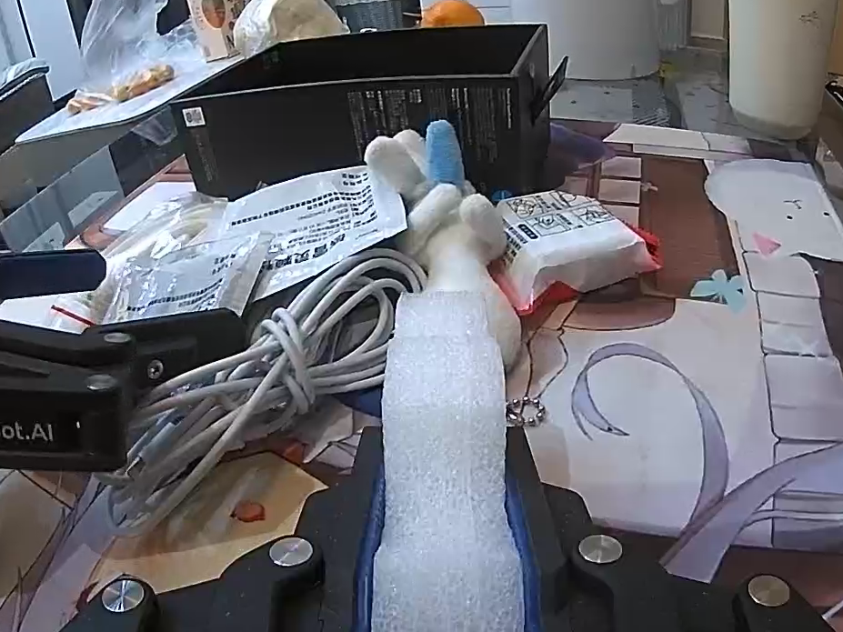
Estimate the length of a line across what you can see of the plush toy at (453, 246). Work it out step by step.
True span ~ 3.2 cm
Edge pixels: (421, 264), (501, 222)
Apparent span = sqrt((501 - 421)**2 + (264 - 222)**2) = 90 px
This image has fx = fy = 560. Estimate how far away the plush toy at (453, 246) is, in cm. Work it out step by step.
Depth = focal length * true span / apparent span = 560 * 3.2 / 90 = 19.9 cm
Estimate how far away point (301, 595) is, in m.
0.07
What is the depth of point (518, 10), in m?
0.46
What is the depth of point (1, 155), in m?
1.39
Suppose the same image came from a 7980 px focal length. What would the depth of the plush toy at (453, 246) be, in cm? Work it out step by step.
Depth = focal length * true span / apparent span = 7980 * 3.2 / 90 = 283.7 cm
